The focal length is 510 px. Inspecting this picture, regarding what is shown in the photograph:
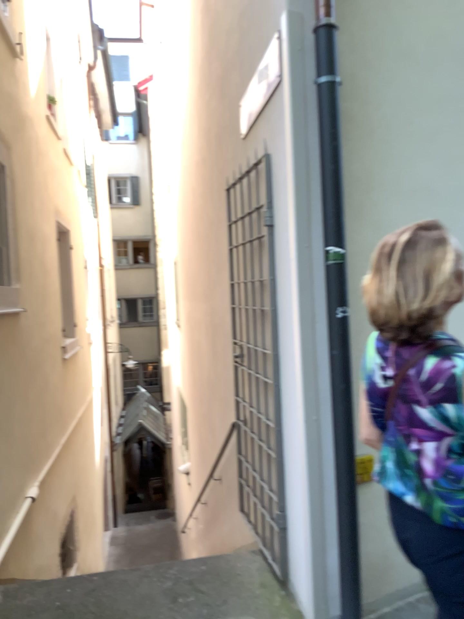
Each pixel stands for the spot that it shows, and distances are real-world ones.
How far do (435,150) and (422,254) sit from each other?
5.23 ft

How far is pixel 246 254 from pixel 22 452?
2.56 meters

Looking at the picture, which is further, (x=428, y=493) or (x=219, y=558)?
(x=219, y=558)

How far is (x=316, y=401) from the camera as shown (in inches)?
84.0

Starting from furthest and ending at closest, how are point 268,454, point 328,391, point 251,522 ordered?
1. point 251,522
2. point 268,454
3. point 328,391

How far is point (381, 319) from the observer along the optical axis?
1.16m

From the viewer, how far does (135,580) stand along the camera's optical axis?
2.62m

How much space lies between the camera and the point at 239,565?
271 centimetres

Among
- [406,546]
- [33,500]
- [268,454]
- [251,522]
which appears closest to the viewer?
[406,546]

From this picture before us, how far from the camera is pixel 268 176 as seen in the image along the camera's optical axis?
251 cm

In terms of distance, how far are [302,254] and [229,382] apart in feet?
7.77

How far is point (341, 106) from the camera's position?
7.21 ft

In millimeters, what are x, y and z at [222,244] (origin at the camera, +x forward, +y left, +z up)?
(4023, 84, 500)

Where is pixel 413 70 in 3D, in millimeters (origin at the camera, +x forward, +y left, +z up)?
(2381, -842, 1108)

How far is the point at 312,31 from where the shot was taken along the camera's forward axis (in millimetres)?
2109

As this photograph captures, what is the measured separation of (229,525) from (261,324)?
243 cm

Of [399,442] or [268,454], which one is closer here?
[399,442]

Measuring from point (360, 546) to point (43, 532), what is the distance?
3.24 meters

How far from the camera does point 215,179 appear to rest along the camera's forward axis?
4.09m

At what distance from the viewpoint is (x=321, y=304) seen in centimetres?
208

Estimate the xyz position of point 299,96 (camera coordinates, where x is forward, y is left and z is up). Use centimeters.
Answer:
(208, -27, 86)

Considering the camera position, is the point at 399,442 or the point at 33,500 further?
the point at 33,500

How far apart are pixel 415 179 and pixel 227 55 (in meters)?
1.75
